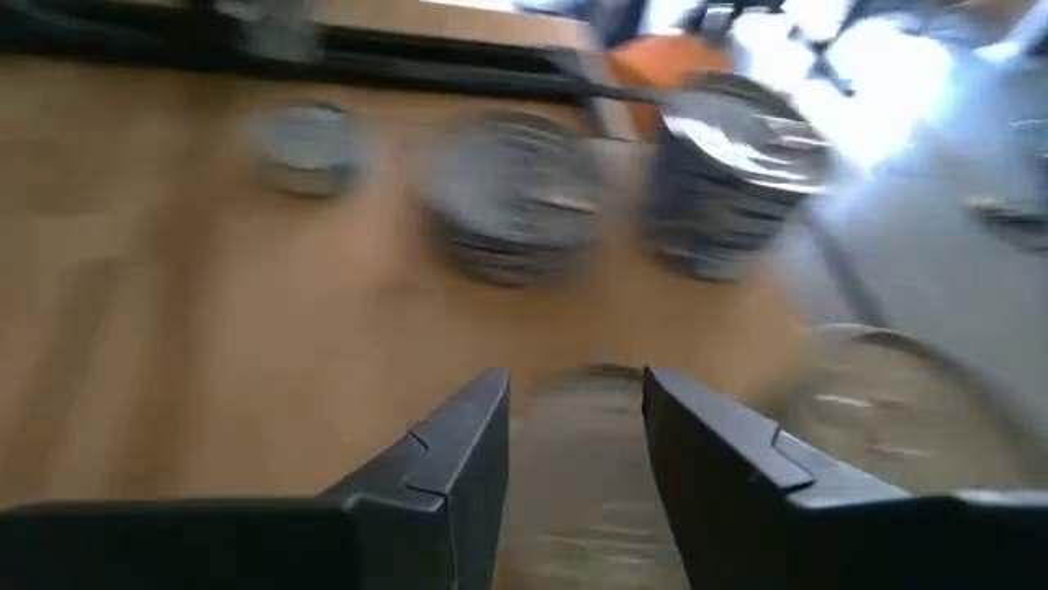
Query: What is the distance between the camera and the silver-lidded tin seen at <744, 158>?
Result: Depth: 22.1 cm.
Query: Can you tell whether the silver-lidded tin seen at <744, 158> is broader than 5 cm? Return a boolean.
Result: true
